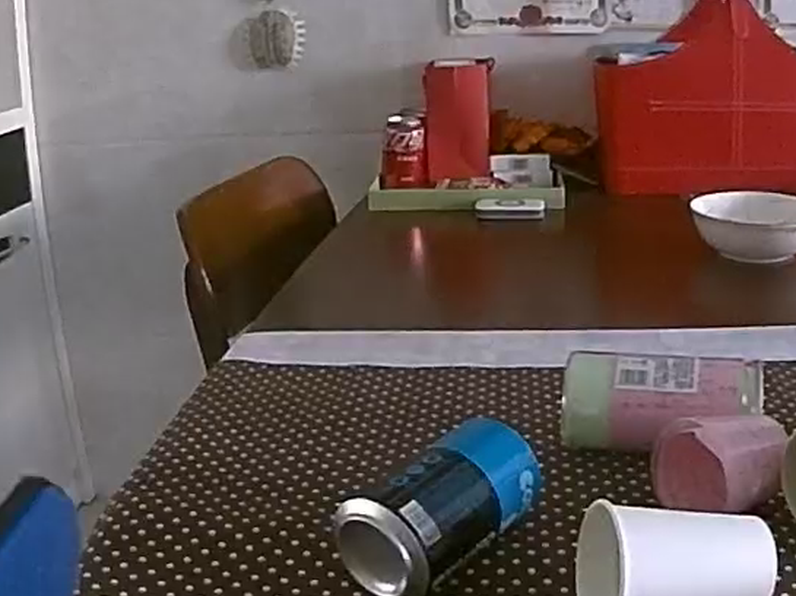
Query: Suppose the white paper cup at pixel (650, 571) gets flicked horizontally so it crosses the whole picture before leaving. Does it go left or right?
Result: Left
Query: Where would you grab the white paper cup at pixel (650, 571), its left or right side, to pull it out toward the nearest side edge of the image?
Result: Right
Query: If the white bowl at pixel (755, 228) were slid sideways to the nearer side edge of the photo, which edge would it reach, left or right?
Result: Right
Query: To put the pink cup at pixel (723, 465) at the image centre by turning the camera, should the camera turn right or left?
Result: Right
